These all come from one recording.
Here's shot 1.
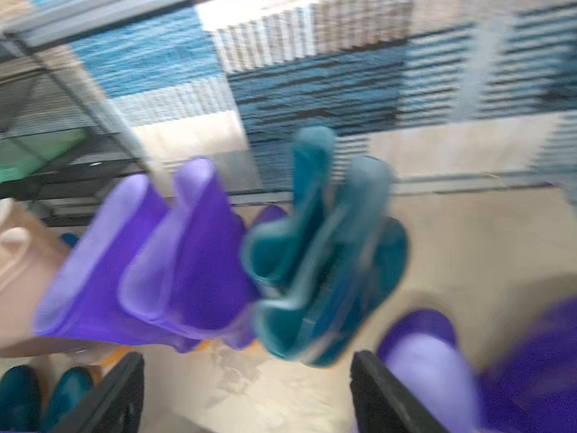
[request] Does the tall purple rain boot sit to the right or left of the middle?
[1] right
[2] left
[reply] 2
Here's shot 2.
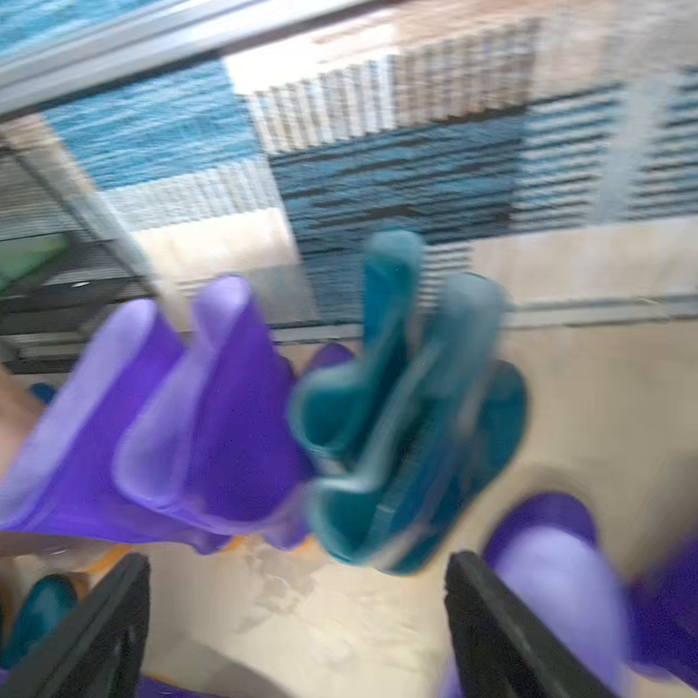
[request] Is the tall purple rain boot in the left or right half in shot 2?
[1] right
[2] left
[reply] 2
